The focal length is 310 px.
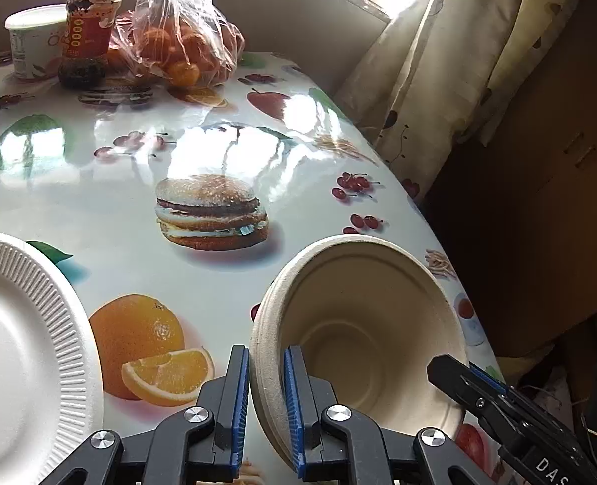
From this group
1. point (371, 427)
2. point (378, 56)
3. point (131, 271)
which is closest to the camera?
point (371, 427)

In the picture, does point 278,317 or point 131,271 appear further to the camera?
point 131,271

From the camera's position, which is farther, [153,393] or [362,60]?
[362,60]

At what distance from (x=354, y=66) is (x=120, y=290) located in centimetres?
76.8

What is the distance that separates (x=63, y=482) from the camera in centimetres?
3.6

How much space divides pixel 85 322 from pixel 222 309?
92 mm

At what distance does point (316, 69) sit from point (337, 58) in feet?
0.204

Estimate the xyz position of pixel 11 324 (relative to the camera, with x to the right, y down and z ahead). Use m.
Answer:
(-0.153, 0.039, 0.105)

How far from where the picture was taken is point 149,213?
0.691ft

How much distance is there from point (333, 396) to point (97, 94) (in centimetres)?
37.5

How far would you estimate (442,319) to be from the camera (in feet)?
0.563

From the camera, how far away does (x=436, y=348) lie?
16.8 centimetres

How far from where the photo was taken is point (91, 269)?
163 millimetres

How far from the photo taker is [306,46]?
0.613 m

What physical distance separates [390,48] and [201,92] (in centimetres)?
50.0

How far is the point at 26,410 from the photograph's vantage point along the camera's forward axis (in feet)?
0.286

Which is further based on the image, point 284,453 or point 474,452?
point 474,452

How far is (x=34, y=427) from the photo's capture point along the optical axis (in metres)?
0.085

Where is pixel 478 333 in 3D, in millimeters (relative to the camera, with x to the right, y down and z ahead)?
(222, 102, 315)

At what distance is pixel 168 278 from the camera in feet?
0.614

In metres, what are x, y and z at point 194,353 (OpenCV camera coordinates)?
(-0.062, 0.066, 0.167)

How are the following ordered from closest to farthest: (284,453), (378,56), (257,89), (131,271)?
(284,453) → (131,271) → (257,89) → (378,56)

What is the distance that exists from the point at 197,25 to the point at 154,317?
1.210ft
